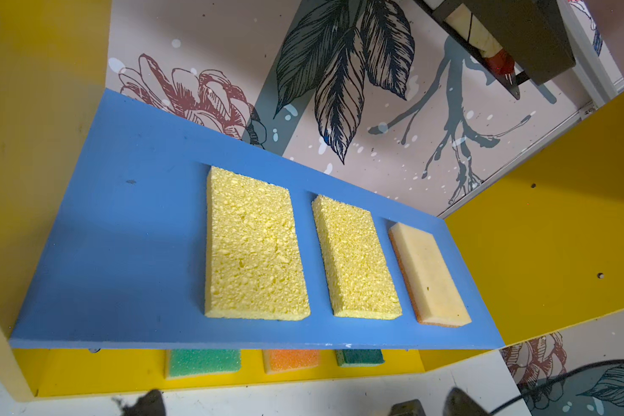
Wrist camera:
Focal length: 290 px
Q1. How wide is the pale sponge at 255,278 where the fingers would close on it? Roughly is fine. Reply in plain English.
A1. The span of the pale sponge at 255,278 from edge to edge is 8 centimeters.

